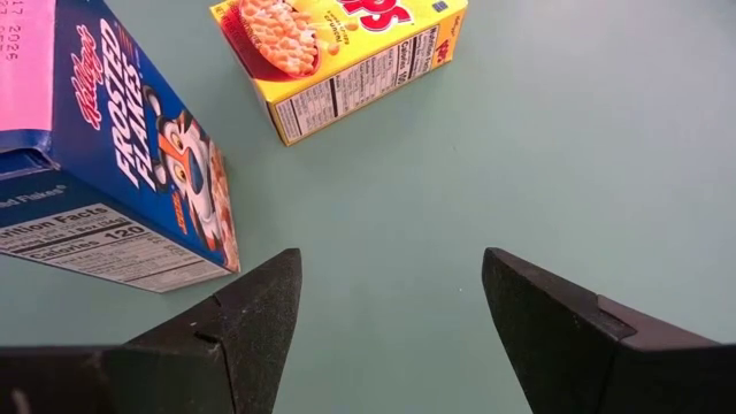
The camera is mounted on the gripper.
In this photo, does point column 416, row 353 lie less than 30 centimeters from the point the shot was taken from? Yes.
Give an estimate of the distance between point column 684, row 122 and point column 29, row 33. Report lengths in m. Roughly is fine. I'd say 0.29 meters.
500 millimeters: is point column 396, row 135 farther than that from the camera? No.
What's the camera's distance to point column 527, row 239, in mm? That's 193 millimeters.
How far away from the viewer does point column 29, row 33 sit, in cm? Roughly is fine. It's 9 centimeters away.
